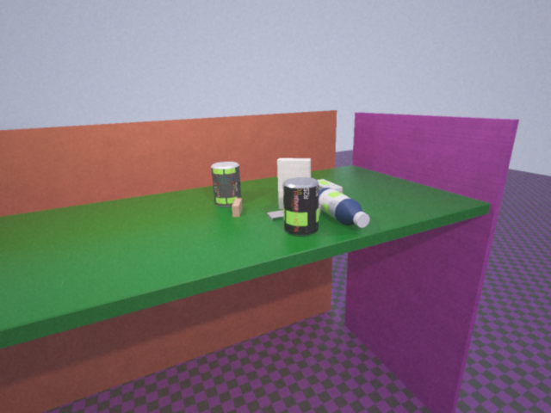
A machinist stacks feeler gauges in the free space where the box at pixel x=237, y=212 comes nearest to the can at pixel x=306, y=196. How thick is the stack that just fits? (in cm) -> 13.4 centimeters.
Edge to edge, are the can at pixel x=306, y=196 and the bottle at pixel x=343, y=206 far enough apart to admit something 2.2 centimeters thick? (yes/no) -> Yes.
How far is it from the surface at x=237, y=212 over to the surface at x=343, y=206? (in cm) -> 25.6 centimeters.
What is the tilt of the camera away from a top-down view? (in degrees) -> 71°.
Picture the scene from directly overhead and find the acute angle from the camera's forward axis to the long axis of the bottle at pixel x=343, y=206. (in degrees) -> 19°.
